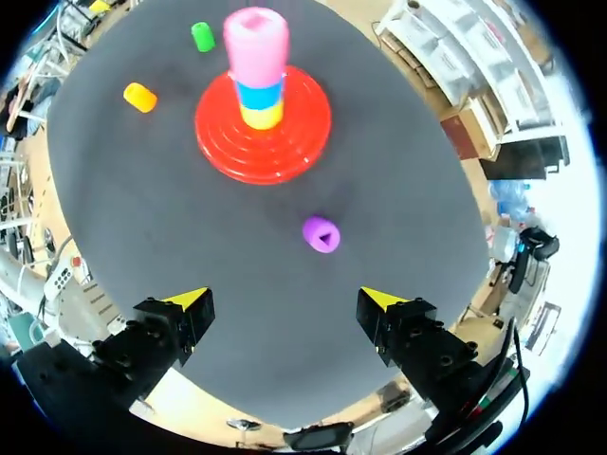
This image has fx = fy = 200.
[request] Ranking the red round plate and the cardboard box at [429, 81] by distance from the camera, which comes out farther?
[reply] The cardboard box
